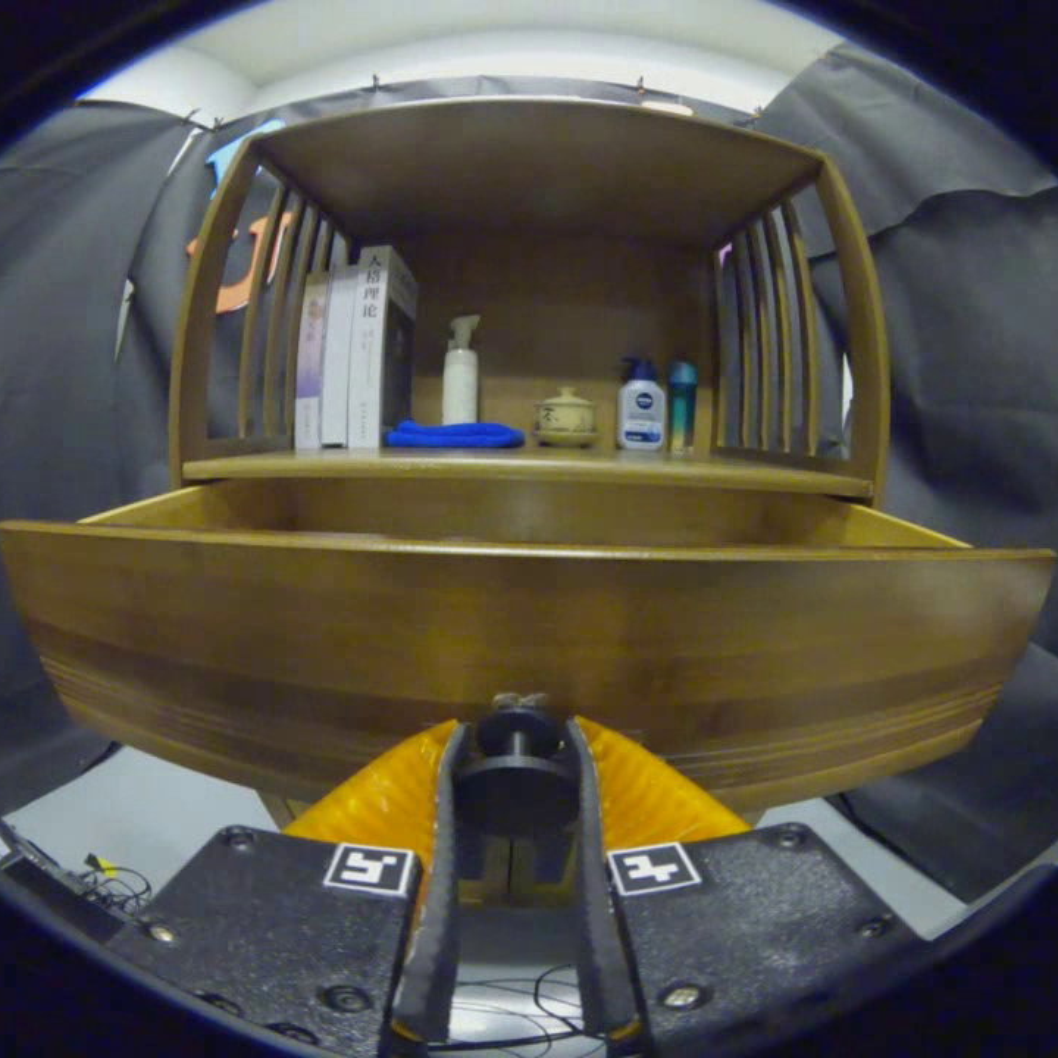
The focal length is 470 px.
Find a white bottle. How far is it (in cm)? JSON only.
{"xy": [460, 357], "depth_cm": 55.2}
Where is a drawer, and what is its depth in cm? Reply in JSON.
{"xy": [278, 619], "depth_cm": 13.9}
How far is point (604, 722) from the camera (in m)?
0.15
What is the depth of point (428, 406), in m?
0.61
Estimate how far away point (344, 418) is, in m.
0.46
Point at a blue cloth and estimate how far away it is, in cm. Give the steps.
Position in the image: (473, 435)
Edge pixels: (387, 434), (522, 434)
Size in the image = 522 - 387 = 135 px
Actual size ≈ 14.4 cm
Depth = focal length * actual size / size in the image = 470 * 14.4 / 135 = 50.1 cm
